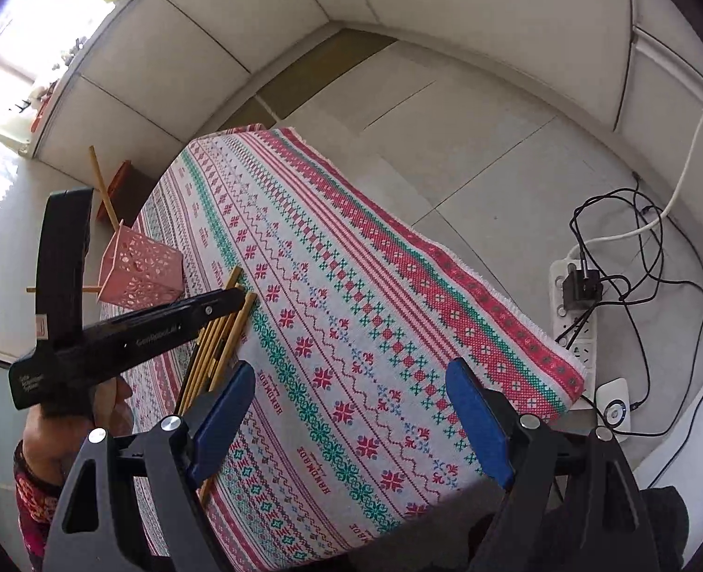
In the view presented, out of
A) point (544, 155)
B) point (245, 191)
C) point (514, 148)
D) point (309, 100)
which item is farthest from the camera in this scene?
point (309, 100)

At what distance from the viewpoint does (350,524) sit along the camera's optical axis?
153 millimetres

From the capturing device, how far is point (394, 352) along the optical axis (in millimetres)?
175

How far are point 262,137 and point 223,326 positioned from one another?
250 millimetres

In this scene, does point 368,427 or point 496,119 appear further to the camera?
point 496,119

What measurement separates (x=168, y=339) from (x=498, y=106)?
2.224 feet

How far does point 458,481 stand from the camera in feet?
0.441

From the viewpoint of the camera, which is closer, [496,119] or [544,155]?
[544,155]

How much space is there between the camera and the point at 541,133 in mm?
414

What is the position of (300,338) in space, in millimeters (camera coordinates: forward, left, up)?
(214, 39, -40)

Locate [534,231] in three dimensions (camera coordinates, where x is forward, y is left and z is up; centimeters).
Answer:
(39.0, -29.4, 8.8)

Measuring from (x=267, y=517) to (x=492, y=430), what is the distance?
8.70 inches

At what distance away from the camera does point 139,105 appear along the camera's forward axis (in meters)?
0.714

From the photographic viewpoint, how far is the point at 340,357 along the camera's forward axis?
0.194 m

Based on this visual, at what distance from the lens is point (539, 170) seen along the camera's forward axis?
40.4 centimetres

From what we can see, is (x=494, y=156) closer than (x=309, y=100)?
Yes

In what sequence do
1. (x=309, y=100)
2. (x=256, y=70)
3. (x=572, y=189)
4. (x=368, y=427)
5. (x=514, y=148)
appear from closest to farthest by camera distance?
(x=368, y=427)
(x=572, y=189)
(x=514, y=148)
(x=309, y=100)
(x=256, y=70)

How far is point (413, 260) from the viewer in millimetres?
197

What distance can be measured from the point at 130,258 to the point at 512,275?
51.5 cm

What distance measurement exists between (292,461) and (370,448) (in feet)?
0.221

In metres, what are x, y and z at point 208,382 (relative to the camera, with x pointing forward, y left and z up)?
(0.242, 0.138, -0.093)

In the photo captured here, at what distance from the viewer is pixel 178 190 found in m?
0.410

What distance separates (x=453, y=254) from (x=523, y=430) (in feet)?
0.506
